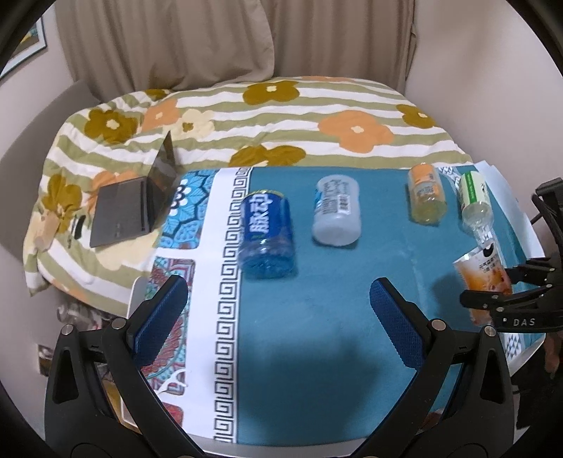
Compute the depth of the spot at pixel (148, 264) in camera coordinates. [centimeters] 47.6
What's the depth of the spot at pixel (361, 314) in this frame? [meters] 0.220
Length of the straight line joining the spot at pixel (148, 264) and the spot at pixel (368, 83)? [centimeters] 136.6
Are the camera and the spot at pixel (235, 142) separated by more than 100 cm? nope
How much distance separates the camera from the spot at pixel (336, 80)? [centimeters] 98.7
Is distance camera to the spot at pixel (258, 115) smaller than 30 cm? nope
